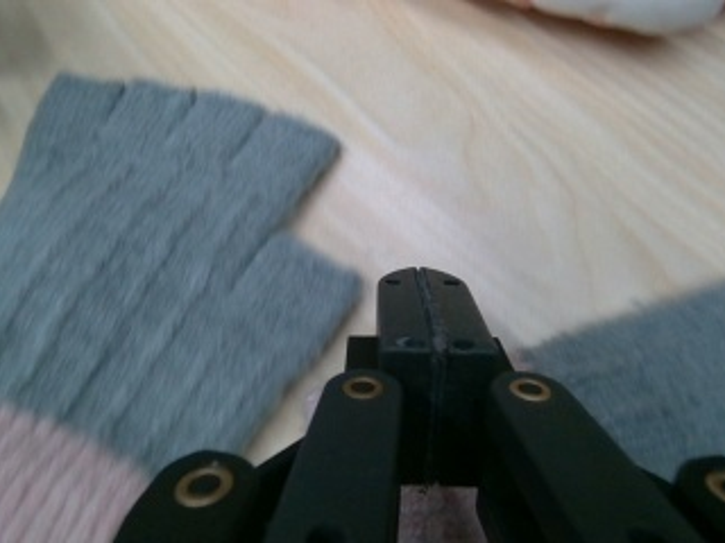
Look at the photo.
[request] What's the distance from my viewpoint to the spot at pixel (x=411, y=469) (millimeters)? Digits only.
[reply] 78
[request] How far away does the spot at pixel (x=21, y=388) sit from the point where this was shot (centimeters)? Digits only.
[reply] 10.9
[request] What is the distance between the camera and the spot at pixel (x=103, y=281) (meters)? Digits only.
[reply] 0.120
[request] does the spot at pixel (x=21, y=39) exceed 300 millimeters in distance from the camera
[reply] No.
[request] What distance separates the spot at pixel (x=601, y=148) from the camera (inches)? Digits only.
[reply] 5.8
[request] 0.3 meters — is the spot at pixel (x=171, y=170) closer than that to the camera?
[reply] Yes.
